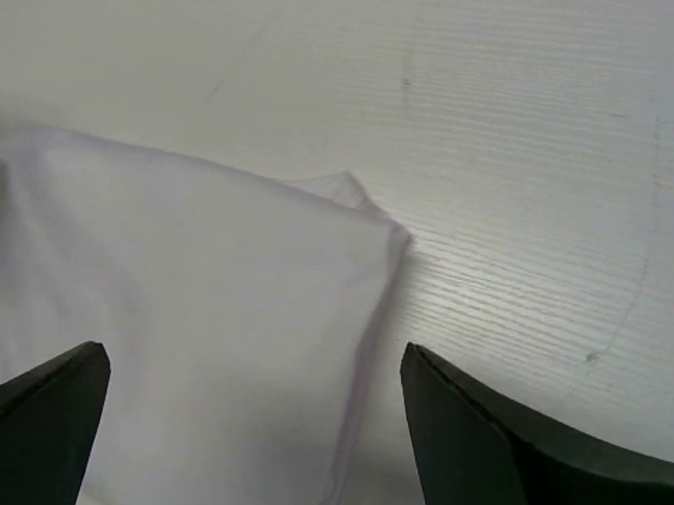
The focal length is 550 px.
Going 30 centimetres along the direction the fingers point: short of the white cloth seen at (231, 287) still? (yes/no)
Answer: No.
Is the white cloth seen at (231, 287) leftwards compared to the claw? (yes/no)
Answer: Yes.
